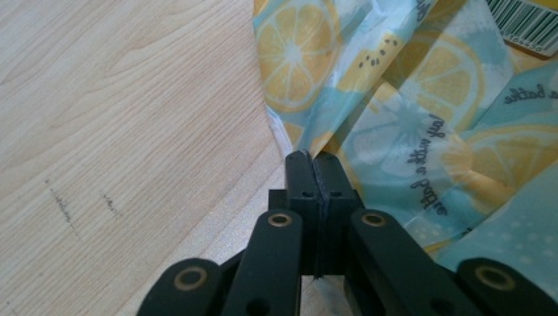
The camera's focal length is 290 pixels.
Query: Find the distance between pixel (8, 100) and the camera. Answer in millimeters. Just the number.
Result: 171
Query: quick q: pixel (336, 295) under 40 millimetres from the cam? True or false?
Result: false
Query: What distance is there between pixel (17, 61) and pixel (380, 115)? Answer in millimeters. Just the number.
Result: 220
Query: Report the depth value at pixel (380, 115). Answer in millimeters. Just the number.
Result: 104
Query: is pixel (133, 32) behind pixel (232, 123) depth-wise
True or false?
Result: true
Query: Can you see whether pixel (129, 275) or pixel (17, 61) is farther from the camera?
Result: pixel (17, 61)
Query: Calculate the distance from pixel (336, 295) to pixel (133, 32). Answer in millimeters. Just the number.
Result: 176
